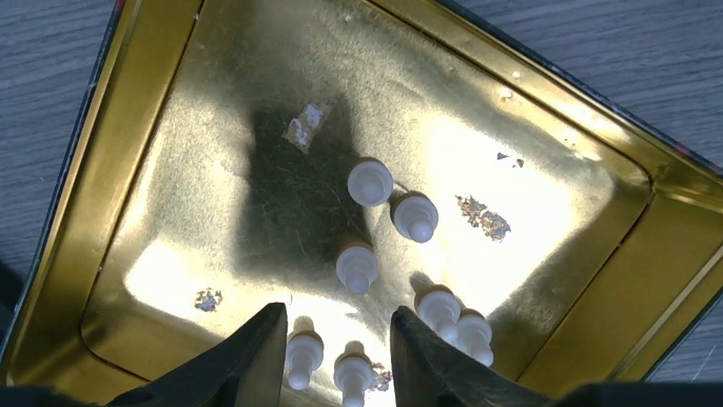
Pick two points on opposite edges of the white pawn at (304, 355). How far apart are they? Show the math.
True size ≈ 2.1 cm
Edges: (304, 333), (304, 388)
Size in pixels = 388 - 333 = 55 px
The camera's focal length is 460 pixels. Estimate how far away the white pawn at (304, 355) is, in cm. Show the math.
Distance = focal length * true size / size in pixels = 460 * 2.1 / 55 = 17.6 cm
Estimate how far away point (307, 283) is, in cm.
17.7
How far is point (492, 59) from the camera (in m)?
0.150
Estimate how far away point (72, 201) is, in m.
0.122
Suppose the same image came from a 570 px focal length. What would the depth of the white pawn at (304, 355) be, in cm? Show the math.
Distance = focal length * true size / size in pixels = 570 * 2.1 / 55 = 21.8 cm
